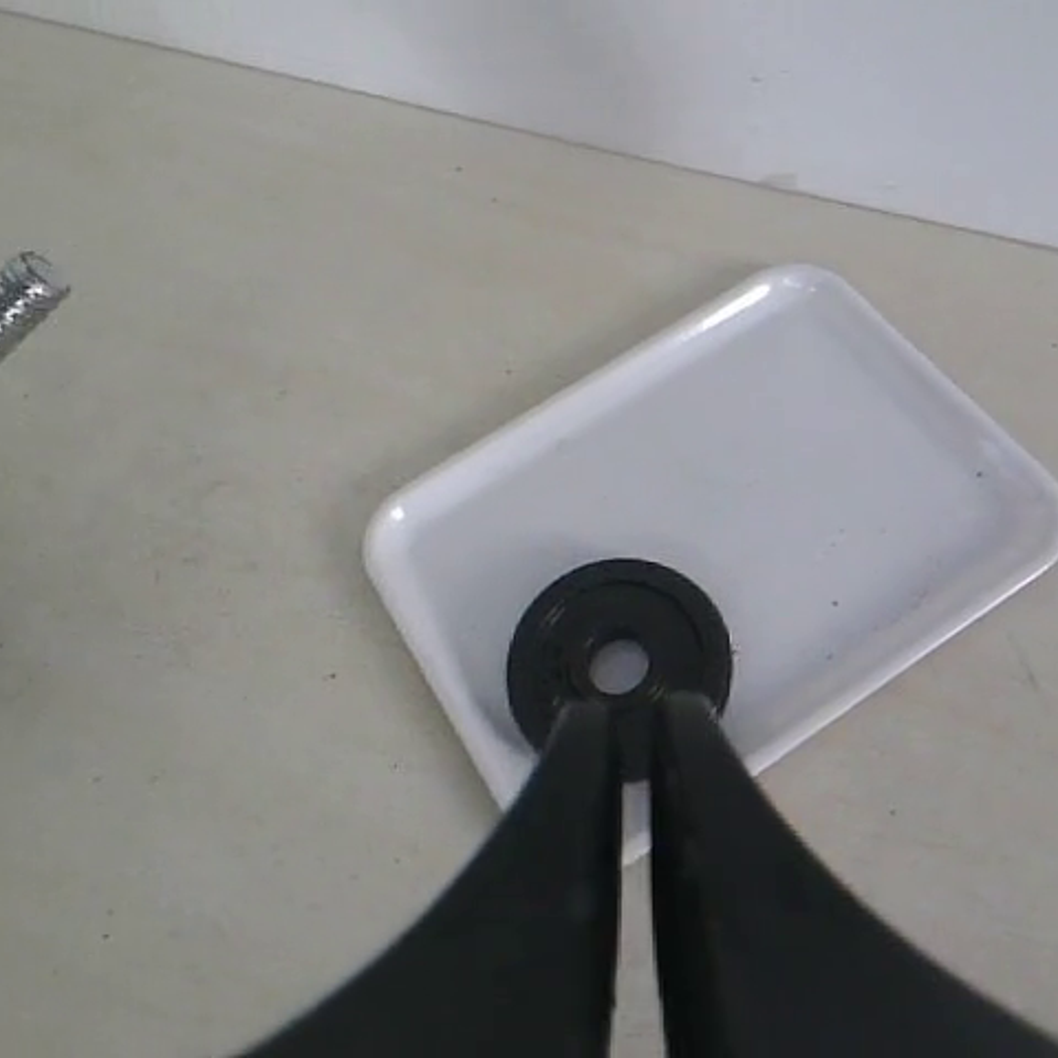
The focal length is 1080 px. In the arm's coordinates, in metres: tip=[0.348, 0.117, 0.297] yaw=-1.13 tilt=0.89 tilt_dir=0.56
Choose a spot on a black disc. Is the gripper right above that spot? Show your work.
Black disc: pixel (618, 600)
Spot straight below the gripper: (729, 1009)
Gap right in the picture ≈ -0.041 m
Gap up in the picture ≈ 0.155 m
Picture right, in the arm's axes = (cos(yaw), sin(yaw)) = (cos(-1.13), sin(-1.13)) = (0.427, -0.904)
Picture up, in the arm's axes = (-sin(yaw), cos(yaw)) = (0.904, 0.427)
Move = gap right × picture right + gap up × picture up = -0.041 × (0.427, -0.904) + 0.155 × (0.904, 0.427) = (0.123, 0.103) m
Goal = tip + move = (0.348, 0.117) + (0.123, 0.103) = (0.471, 0.220) m
Distance to move = √(0.123² + 0.103²) = 0.160 m
Lined up (within 0.02 m)? 0.160 ≥ 0.02, so no
